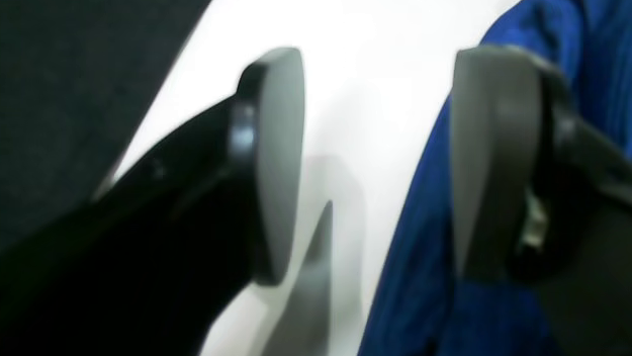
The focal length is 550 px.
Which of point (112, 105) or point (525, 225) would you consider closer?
point (525, 225)

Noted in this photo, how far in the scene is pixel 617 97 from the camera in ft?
0.453

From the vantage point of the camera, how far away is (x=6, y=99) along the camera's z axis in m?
0.167

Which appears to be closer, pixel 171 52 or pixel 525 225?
pixel 525 225

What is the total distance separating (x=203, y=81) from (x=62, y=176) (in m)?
0.045

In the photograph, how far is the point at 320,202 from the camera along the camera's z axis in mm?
159

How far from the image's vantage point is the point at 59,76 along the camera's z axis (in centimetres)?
16.9

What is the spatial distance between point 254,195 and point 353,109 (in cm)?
8.2

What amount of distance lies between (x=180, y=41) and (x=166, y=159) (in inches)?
3.65

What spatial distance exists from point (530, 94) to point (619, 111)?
2.87 inches

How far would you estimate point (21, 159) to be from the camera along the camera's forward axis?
0.163 m

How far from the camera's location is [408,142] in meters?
0.162

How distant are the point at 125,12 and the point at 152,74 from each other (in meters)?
0.022

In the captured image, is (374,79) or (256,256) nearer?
(256,256)

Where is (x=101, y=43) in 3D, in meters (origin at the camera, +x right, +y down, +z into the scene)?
(-0.062, -0.040, 0.171)

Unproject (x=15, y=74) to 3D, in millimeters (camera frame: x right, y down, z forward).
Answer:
(-85, -30, 169)

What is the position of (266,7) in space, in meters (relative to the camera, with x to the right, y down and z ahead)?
(-0.015, -0.054, 0.174)

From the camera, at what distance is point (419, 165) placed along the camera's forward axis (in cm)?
16.0

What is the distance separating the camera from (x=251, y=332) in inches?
6.01

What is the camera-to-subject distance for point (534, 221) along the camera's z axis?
0.283ft
